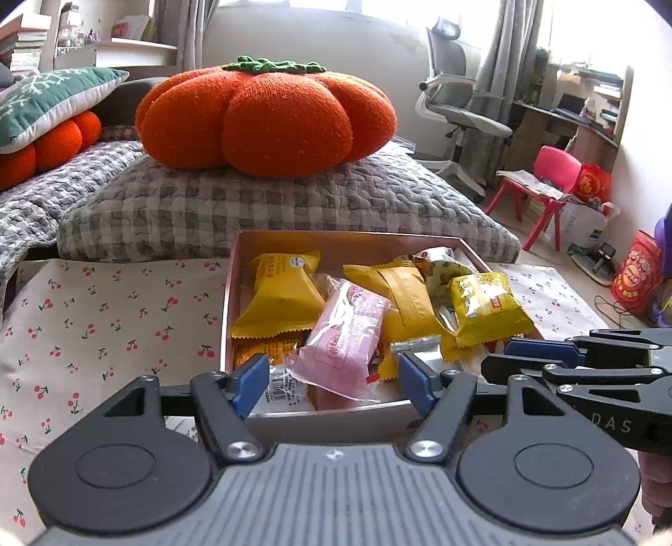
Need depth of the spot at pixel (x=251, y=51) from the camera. 153.0 centimeters
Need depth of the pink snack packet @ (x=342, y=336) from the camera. 16.4 centimeters
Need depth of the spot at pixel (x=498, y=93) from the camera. 159.5 centimeters
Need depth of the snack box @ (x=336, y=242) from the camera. 31.2 centimeters
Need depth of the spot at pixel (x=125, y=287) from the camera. 26.6 centimeters
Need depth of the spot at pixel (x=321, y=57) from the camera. 163.9 centimeters
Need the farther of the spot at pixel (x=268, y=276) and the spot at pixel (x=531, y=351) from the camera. The spot at pixel (x=268, y=276)
